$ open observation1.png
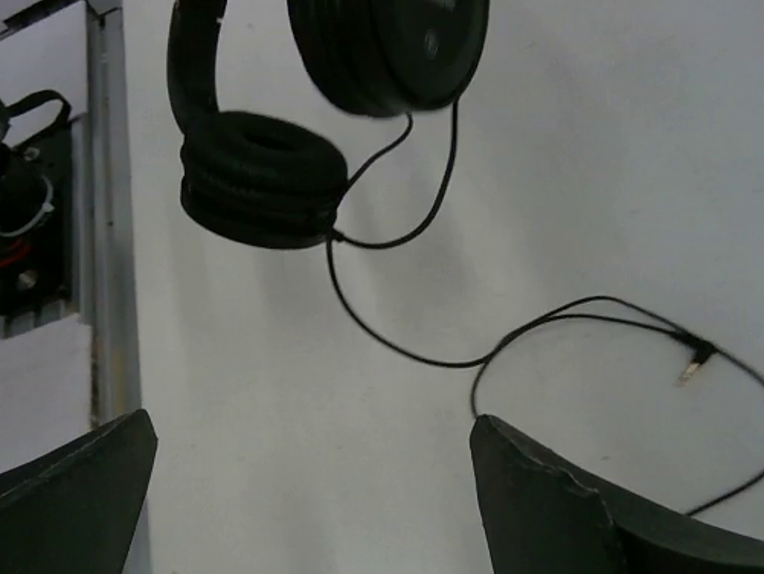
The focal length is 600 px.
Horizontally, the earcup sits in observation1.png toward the left.
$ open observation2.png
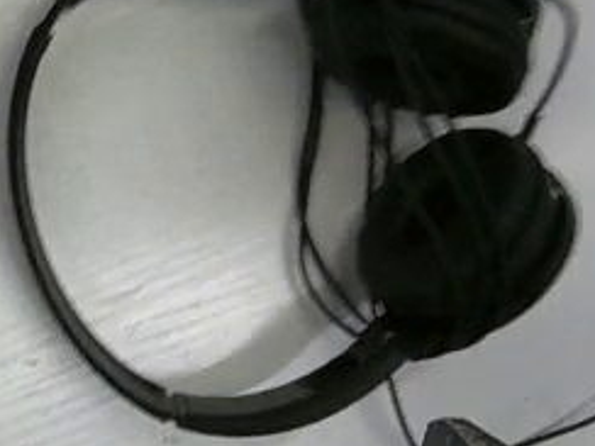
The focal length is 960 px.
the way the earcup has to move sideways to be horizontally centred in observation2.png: left.
